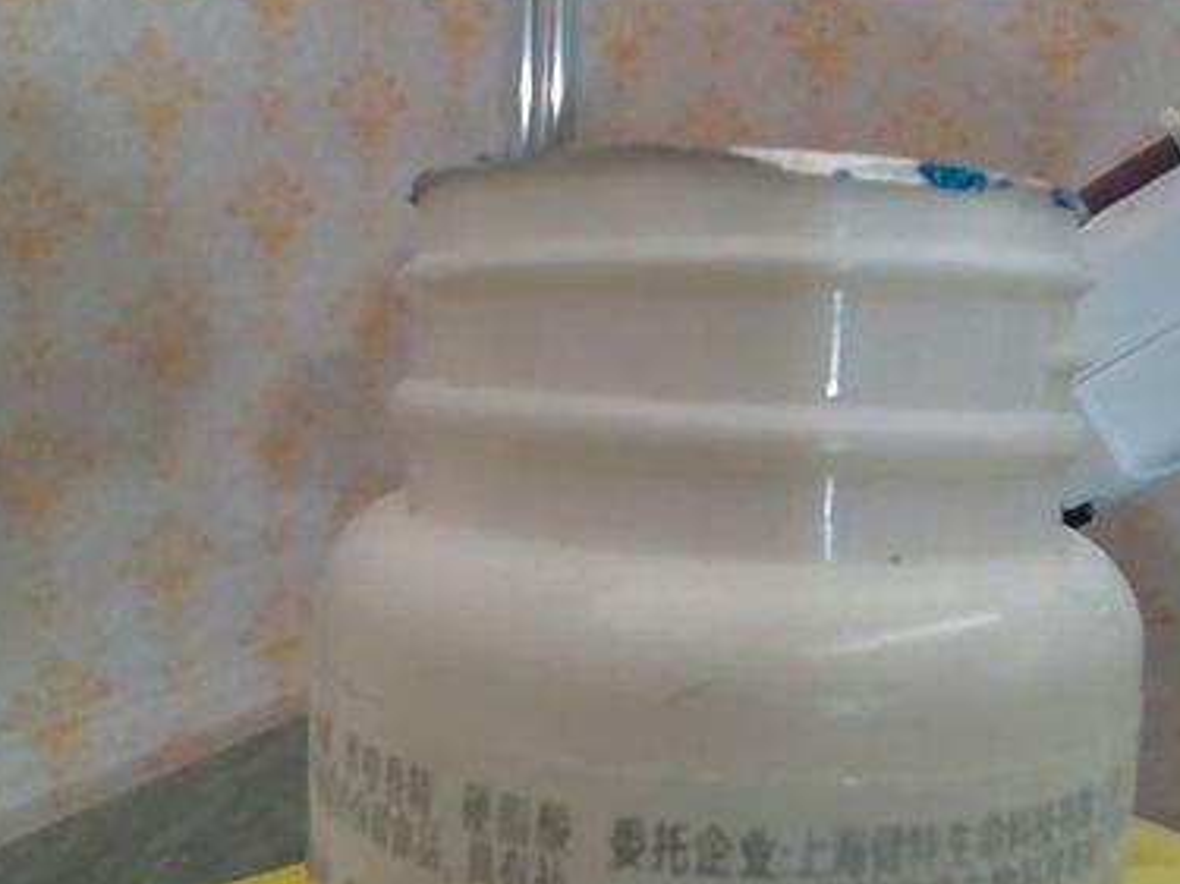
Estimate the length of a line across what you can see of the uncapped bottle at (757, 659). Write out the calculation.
True span ≈ 4.2 cm
Edges: (316, 655), (1141, 663)
Apparent span = √((1141 − 316)² + (663 − 655)²) = 825 px
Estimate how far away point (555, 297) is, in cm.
5.8
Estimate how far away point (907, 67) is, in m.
0.71
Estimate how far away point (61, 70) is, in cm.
58.0
